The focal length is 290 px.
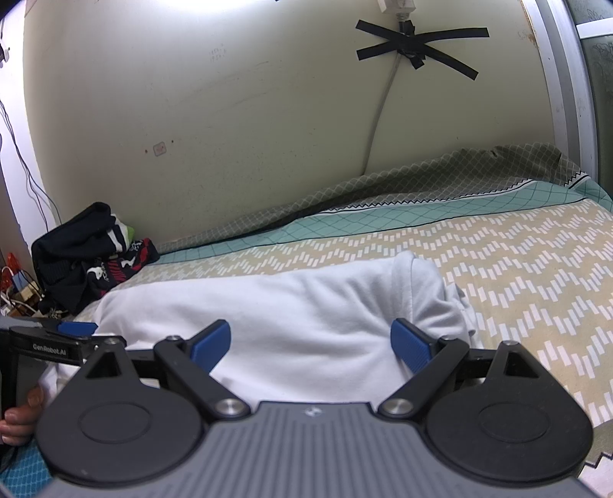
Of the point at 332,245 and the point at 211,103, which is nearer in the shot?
the point at 332,245

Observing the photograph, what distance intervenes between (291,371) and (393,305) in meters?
0.07

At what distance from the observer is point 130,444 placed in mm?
37

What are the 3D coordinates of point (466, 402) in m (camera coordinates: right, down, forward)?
(0.034, 0.034, 0.054)

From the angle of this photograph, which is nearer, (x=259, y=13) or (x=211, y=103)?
(x=259, y=13)

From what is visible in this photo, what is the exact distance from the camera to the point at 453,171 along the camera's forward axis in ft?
1.27

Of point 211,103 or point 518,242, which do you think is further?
point 211,103

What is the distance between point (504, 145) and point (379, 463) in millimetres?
499

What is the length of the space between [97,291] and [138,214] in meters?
0.23

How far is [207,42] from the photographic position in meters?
0.38

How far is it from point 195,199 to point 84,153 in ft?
1.24

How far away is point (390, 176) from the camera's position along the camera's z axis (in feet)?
1.34

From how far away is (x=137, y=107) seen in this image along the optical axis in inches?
17.55

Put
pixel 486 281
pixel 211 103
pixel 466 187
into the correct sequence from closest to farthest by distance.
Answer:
1. pixel 486 281
2. pixel 466 187
3. pixel 211 103

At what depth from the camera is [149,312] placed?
0.722 feet

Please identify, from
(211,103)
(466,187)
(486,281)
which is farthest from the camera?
(211,103)

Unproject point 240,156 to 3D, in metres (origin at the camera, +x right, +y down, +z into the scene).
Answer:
(-0.137, -0.177, 0.472)

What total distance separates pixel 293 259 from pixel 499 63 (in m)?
0.45

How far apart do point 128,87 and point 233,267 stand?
47.6 cm

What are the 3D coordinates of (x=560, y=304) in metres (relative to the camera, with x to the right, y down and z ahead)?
(0.164, 0.032, 0.141)

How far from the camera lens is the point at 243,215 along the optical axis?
1.719 ft

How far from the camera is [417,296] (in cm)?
15.4

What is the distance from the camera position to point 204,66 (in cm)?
39.8
